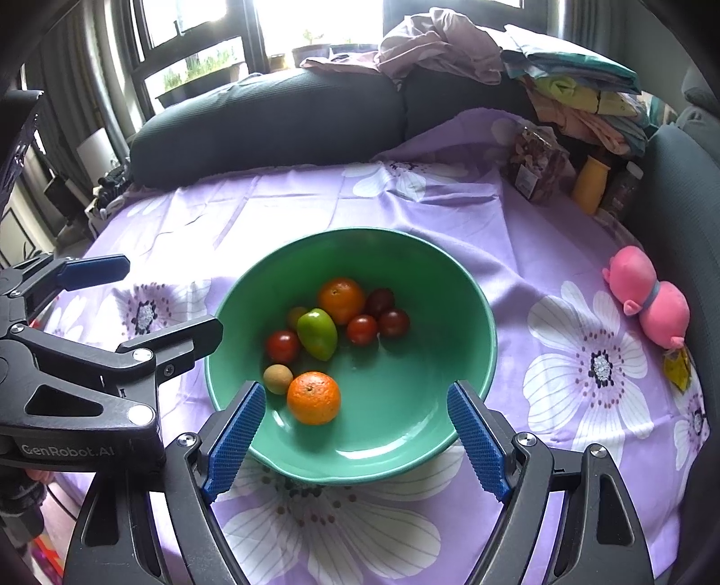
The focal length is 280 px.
<question>Which item is narrower across in real life, the small orange at pixel (313, 393) or the red tomato at pixel (363, 327)?
1. the red tomato 2. the small orange</question>
<answer>1</answer>
<question>Compared with 0.5 inches, is the green fruit at pixel (316, 327) wider?
1. Yes 2. No</question>
<answer>1</answer>
<question>the move from the small orange at pixel (313, 393) to the red tomato at pixel (363, 327) in camera left/right, up/down, forward/back?
1. left 1.4 inches, down 1.7 inches, forward 1.8 inches 2. left 1.4 inches, up 1.7 inches, forward 1.8 inches 3. right 1.4 inches, up 1.7 inches, forward 1.8 inches 4. right 1.4 inches, down 1.7 inches, forward 1.8 inches</question>
<answer>3</answer>
